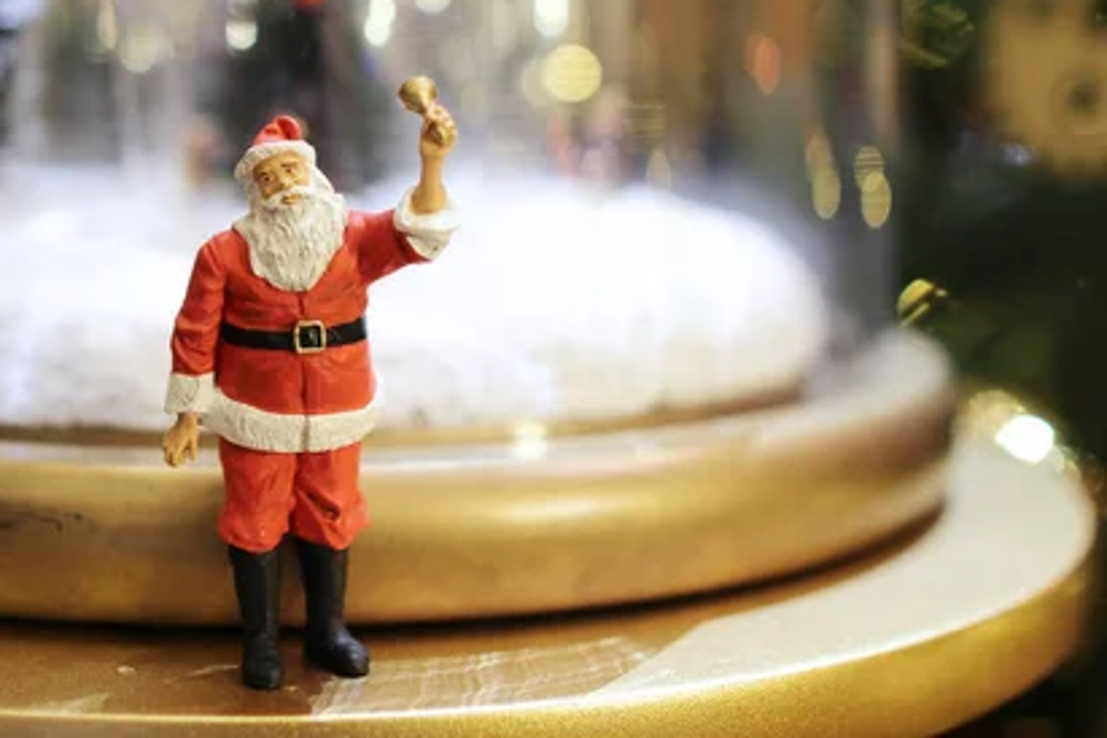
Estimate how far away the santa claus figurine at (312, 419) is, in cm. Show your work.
Opposite edges: (422, 79), (311, 663)
True span: about 7.8 cm
Apparent span = sqrt((422 - 311)^2 + (663 - 79)^2) = 594 px
Focal length: about 2430 px
Distance from the camera = focal length * true span / apparent span = 2430 * 7.8 / 594 = 31.9 cm
